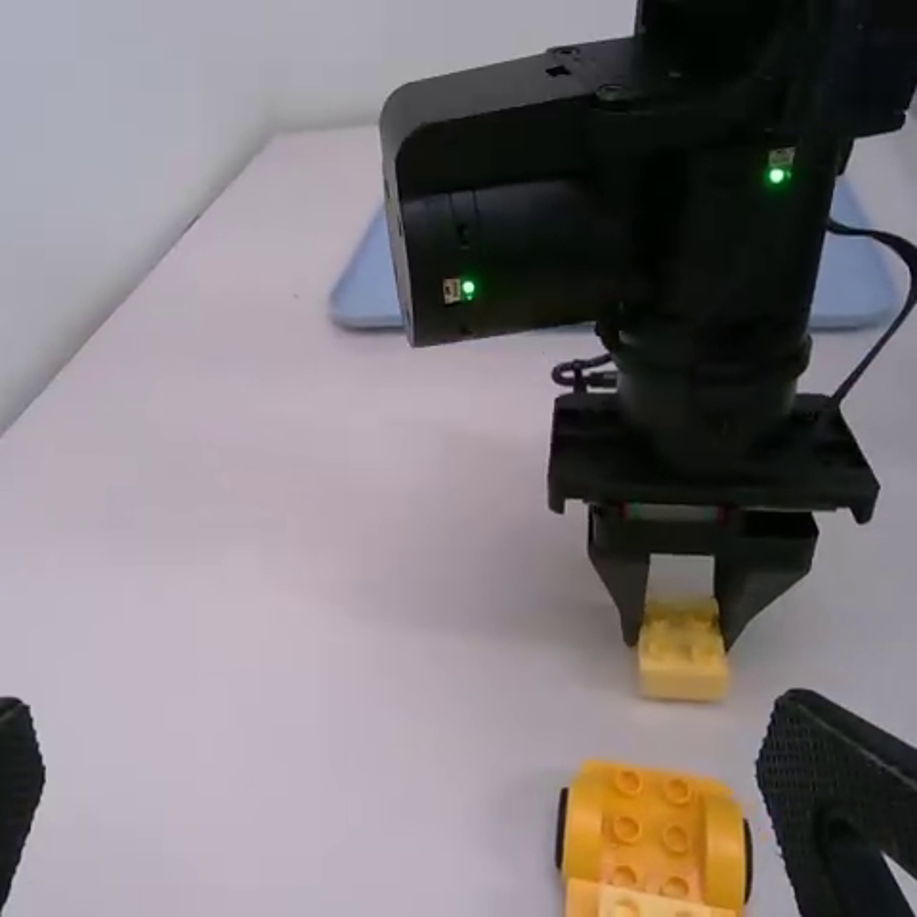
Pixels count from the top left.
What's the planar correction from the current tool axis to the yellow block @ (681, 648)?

111 mm to the right / 122 mm down

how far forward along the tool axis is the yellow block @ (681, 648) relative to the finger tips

162 mm

